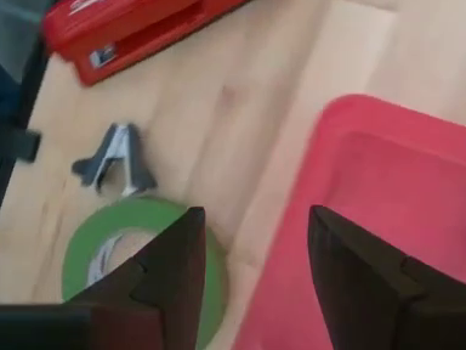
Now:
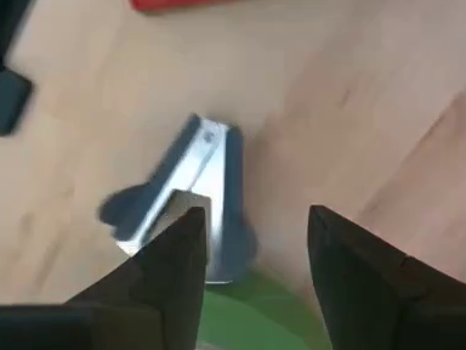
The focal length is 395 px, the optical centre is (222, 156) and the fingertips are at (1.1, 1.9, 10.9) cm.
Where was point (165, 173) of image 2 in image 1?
[103, 151]
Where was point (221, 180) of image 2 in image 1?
[127, 148]
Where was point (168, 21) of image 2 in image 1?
[97, 86]
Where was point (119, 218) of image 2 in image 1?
[83, 171]
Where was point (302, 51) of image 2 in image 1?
[156, 85]
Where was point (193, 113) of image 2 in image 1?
[113, 122]
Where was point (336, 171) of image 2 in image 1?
[180, 136]
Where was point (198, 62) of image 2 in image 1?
[114, 101]
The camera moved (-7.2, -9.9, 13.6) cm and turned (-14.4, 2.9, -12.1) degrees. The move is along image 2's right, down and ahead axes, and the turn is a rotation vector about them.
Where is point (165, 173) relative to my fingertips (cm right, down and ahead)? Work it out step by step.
Same point in image 1: (103, 151)
Lens distortion: small
With the camera's turn undone = (103, 151) rotated by (14.4, -2.9, 12.1) degrees = (90, 20)
Shift in y = 20 − 173 = -153 px
Pixels from centre = 20 − 156 = -136 px
Depth = (focal length × move down − pixels from centre × move ahead) ÷ shift = (395 × (-9.9) − (-136) × 13.6) ÷ (-153) = (-3910.5 − (-1849.6)) ÷ (-153) = -2060.9 ÷ (-153) = 13.5 cm
Right of the camera = (x − centre x) × depth ÷ focal length = (165 − 222) × 13.5 ÷ 395 = -1.9 cm
Down from the camera = (y − centre y) × depth ÷ focal length = (173 − 156) × 13.5 ÷ 395 = 0.6 cm
Offset = (right, down, depth) − fingertips = (-1.9, 0.6, 13.5) − (1.1, 1.9, 10.9) = (-3.0, -1.3, 2.6) cm
Between the fingers? no
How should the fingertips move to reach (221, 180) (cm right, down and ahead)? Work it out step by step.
Same point in image 1: (127, 148)
Lens distortion: small
With the camera's turn undone = (127, 148) rotated by (14.4, -2.9, 12.1) degrees = (116, 22)
Shift in y = 22 − 180 = -158 px
Pixels from centre = 22 − 156 = -134 px
Depth = (focal length × move down − pixels from centre × move ahead) ÷ shift = (395 × (-9.9) − (-134) × 13.6) ÷ (-158) = (-3910.5 − (-1822.4)) ÷ (-158) = -2088.1 ÷ (-158) = 13.2 cm
Right of the camera = (x − centre x) × depth ÷ focal length = (221 − 222) × 13.2 ÷ 395 = 0.0 cm
Down from the camera = (y − centre y) × depth ÷ focal length = (180 − 156) × 13.2 ÷ 395 = 0.8 cm
Offset = (right, down, depth) − fingertips = (0.0, 0.8, 13.2) − (1.1, 1.9, 10.9) = (-1.1, -1.1, 2.3) cm
Between the fingers? no
